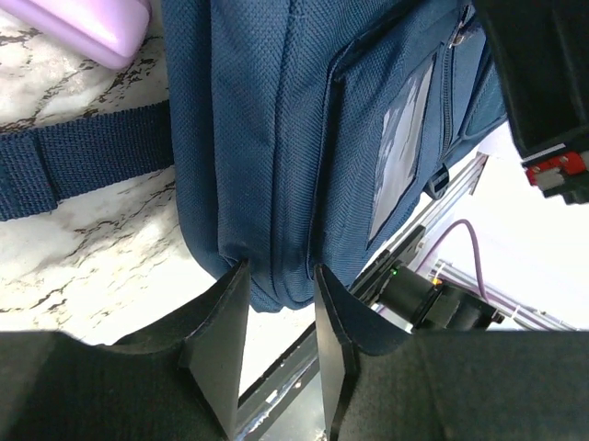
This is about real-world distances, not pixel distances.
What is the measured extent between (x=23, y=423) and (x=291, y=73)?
3.44 inches

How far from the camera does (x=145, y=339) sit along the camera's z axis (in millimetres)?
72

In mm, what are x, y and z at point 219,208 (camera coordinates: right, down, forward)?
(-29, -6, 133)

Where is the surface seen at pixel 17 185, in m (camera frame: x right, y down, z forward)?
(-0.083, -0.012, 0.106)

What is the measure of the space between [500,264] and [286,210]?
2.490 feet

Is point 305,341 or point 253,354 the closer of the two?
point 253,354

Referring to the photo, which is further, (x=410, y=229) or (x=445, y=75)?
(x=410, y=229)

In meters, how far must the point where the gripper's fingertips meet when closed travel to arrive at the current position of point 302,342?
0.27

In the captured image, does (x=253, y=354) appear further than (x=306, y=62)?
Yes

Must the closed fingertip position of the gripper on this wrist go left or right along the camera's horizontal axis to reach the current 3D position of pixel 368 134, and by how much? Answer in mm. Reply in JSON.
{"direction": "right", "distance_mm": 31}

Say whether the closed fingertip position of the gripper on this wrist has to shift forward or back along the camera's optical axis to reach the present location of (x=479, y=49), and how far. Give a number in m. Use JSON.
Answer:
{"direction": "forward", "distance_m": 0.052}

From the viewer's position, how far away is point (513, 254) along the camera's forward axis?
28.04 inches

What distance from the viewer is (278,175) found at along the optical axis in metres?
0.12

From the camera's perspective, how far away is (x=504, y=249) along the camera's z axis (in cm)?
71.8

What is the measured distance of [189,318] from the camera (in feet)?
0.29

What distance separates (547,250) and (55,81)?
0.78 metres

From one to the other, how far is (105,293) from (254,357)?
188mm

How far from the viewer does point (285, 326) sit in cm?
33.2

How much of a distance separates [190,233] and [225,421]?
84mm

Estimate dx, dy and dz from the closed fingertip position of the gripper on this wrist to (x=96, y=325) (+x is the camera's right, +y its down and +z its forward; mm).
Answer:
(-84, 26, 11)

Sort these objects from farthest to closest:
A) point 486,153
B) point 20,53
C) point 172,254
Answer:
point 486,153 → point 172,254 → point 20,53

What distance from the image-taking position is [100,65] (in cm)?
11.0

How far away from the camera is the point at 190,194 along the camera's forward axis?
0.449 feet

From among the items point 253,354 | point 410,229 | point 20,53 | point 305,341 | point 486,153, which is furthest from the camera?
point 486,153

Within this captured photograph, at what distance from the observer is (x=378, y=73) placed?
4.52 inches

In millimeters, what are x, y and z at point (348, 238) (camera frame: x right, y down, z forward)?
(22, 6, 156)

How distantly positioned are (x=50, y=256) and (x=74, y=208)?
20mm
